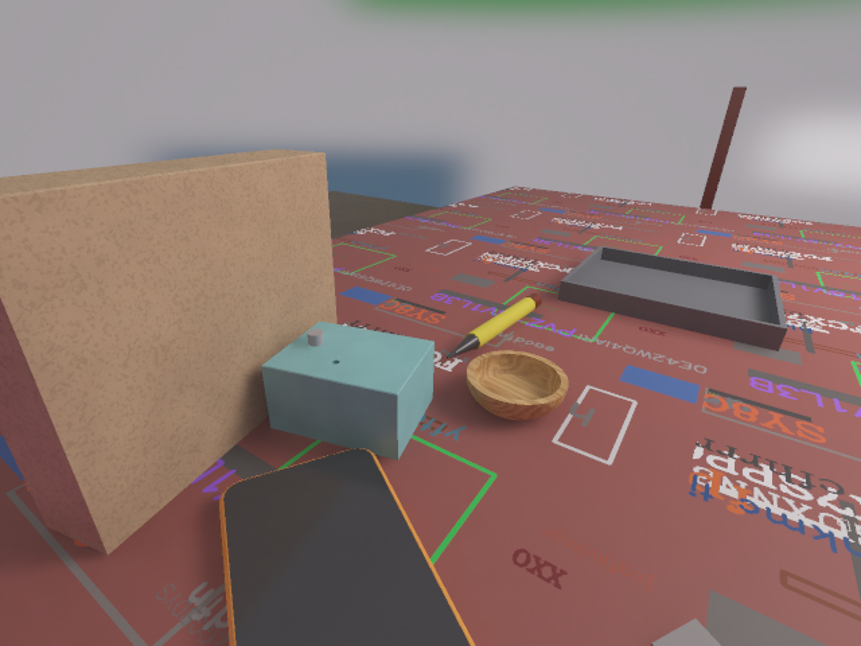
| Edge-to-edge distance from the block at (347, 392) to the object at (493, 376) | 2 centimeters |
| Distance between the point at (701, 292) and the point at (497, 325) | 24 centimeters |
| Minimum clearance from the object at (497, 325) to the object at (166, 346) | 8 centimeters |
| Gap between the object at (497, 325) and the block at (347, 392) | 4 centimeters |
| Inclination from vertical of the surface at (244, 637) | 90° |
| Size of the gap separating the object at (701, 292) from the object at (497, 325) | 3 centimeters |
